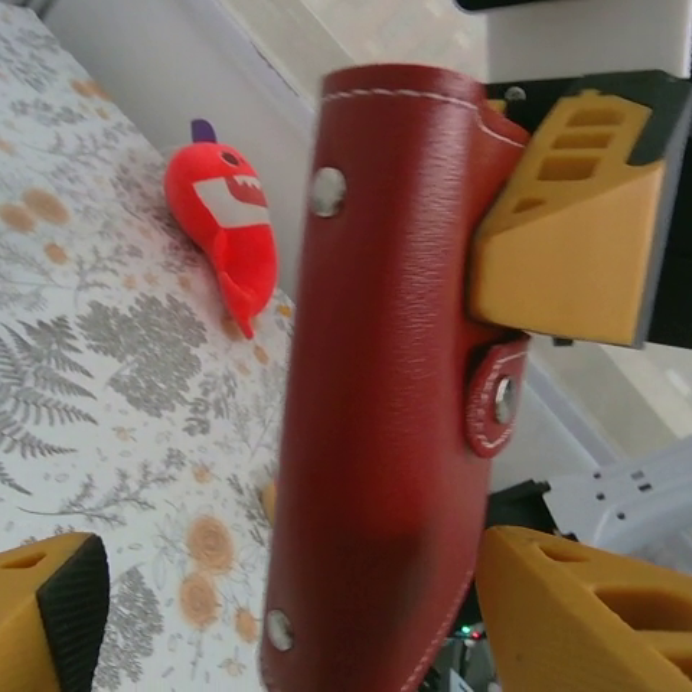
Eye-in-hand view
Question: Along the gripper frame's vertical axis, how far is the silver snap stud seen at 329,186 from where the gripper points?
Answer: 5.8 centimeters up

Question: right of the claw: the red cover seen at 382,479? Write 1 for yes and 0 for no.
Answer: 1

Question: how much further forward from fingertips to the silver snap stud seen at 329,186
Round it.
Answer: 1 centimeter

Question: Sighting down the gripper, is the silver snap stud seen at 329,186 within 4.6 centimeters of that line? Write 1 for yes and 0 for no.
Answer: 0

